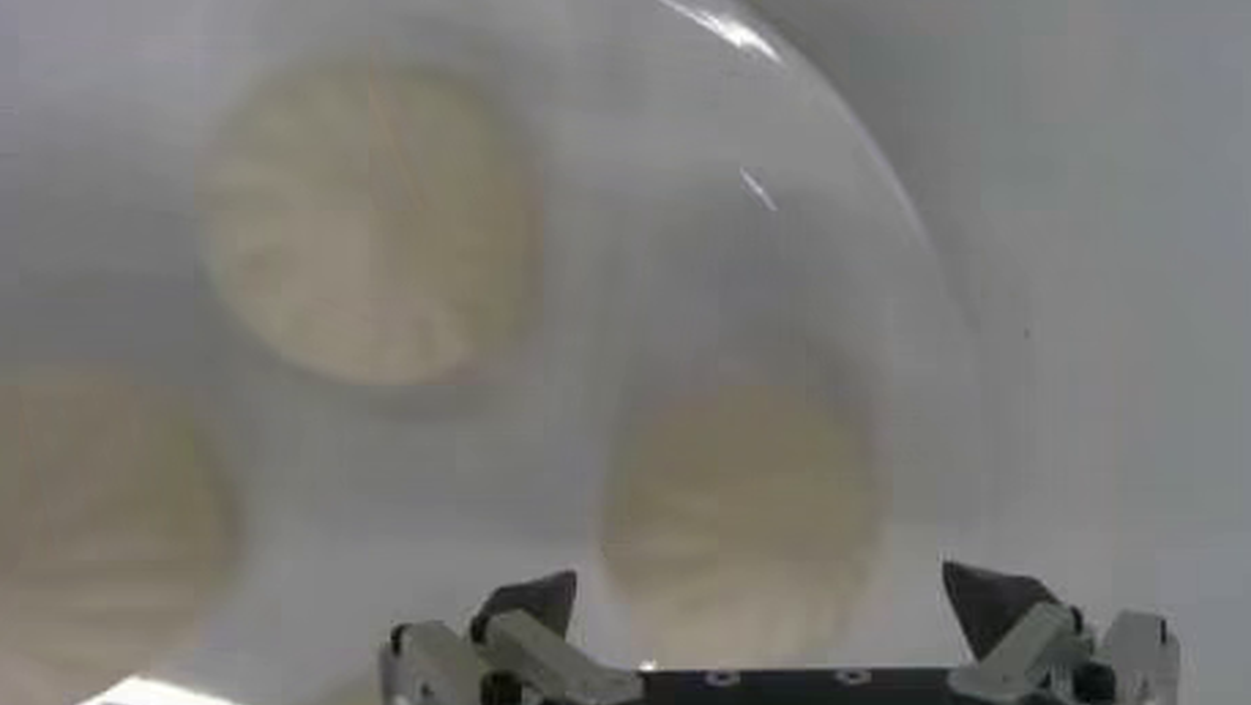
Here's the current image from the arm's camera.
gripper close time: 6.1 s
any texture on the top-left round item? Yes, it has soft folds or pleats across its surface.
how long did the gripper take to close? It took 6.1 s to close.
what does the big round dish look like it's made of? It looks like clear plastic or glass.
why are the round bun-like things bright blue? They're not blue, they're beige.
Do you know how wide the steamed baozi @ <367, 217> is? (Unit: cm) 8.4 cm
